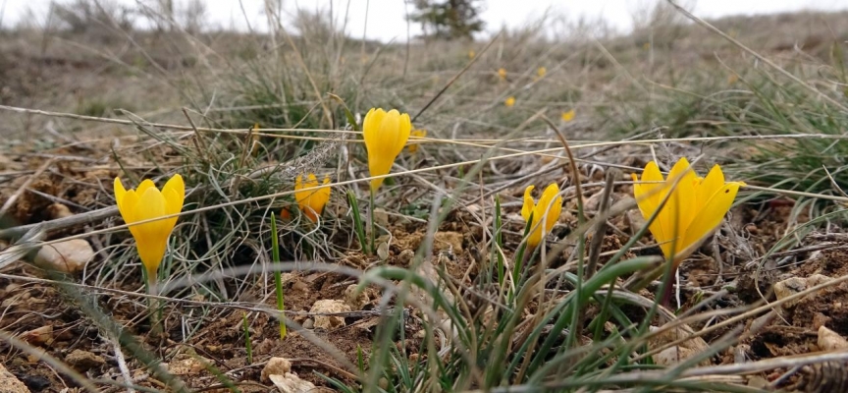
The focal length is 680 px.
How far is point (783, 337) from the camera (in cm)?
20.8
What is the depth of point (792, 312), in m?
0.22
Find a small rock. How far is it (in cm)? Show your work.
Position in the image: (678, 349)
Opposite edges: (649, 346), (709, 346)
Span in the image = 709 - 649 = 60 px
Actual span: about 1.8 cm
Distance from the camera = focal length * actual span / span in the image = 680 * 1.8 / 60 = 20.4 cm
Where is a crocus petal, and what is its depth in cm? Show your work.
Position in the image: (151, 230)
Opposite edges: (151, 188), (151, 272)
Span in the image = 272 - 188 = 84 px
Actual span: about 2.9 cm
Distance from the camera = focal length * actual span / span in the image = 680 * 2.9 / 84 = 23.5 cm
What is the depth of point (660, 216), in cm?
20.5
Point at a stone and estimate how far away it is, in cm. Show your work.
Position in the image: (65, 255)
Opposite edges: (35, 259), (93, 252)
Span in the image = sqrt((93 - 35)^2 + (259 - 252)^2) = 58 px
Actual span: about 2.7 cm
Distance from the camera = focal length * actual span / span in the image = 680 * 2.7 / 58 = 31.7 cm
